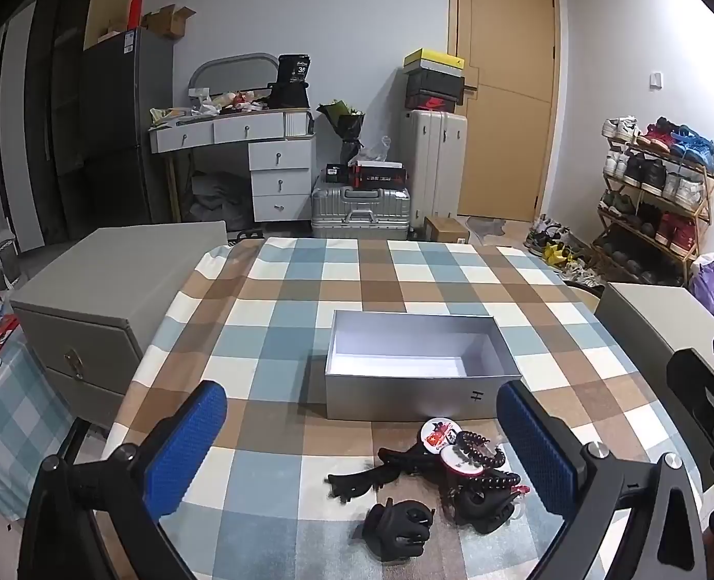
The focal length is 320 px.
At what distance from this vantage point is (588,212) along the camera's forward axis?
67.16 inches

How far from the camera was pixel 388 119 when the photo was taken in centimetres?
187.1

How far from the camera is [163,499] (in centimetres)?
5.6

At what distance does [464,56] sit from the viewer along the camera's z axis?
63.87 inches

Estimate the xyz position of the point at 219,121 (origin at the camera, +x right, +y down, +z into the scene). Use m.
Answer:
(-0.723, -0.888, 1.390)

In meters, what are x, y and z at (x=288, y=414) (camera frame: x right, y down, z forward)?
(-0.068, 0.123, 0.293)

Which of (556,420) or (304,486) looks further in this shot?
(304,486)

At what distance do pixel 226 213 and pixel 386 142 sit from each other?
3.389 ft

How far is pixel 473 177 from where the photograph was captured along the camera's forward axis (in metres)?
2.10

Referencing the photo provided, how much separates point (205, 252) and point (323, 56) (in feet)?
5.80

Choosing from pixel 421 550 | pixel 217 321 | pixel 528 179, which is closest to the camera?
pixel 421 550

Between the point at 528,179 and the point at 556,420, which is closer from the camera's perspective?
the point at 556,420

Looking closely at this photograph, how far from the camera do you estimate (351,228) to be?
1513mm

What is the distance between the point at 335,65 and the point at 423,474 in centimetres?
213.6

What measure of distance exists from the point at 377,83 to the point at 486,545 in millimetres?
2188

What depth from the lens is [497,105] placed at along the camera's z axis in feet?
5.93

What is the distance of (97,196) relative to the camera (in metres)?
1.49
